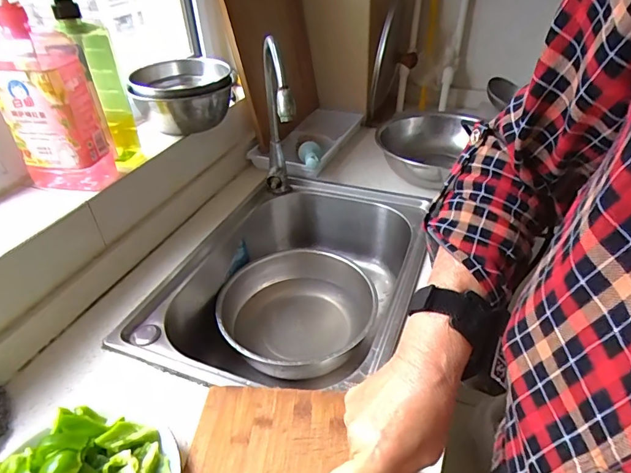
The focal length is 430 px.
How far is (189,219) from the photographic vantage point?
84.5 centimetres

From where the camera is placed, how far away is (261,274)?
2.836ft

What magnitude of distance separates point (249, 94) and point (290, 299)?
1.532ft

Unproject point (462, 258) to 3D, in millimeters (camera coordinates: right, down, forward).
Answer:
(118, 18, 341)

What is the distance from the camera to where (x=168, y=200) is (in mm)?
797

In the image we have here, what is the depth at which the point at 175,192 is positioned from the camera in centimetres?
81.7

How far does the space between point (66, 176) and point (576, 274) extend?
0.676 m

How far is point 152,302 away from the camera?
25.97 inches

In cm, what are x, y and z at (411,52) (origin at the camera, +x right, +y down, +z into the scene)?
(25.3, -48.5, 112.2)

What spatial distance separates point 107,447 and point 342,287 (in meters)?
0.524

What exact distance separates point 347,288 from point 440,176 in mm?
290

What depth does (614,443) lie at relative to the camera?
0.631 feet

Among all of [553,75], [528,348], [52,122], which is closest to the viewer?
[528,348]

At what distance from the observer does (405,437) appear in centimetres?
30.0

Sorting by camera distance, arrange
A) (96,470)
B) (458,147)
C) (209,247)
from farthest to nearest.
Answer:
1. (458,147)
2. (209,247)
3. (96,470)

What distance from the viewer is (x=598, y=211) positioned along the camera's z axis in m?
0.206

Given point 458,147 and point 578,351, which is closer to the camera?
point 578,351

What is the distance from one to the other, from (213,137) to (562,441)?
78.3 centimetres

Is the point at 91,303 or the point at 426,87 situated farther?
the point at 426,87

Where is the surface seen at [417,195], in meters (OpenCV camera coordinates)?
(0.206, -0.082, 0.859)

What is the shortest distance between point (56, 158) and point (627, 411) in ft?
2.284

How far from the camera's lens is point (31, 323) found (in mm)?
576

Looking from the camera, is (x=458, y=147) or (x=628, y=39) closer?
(x=628, y=39)
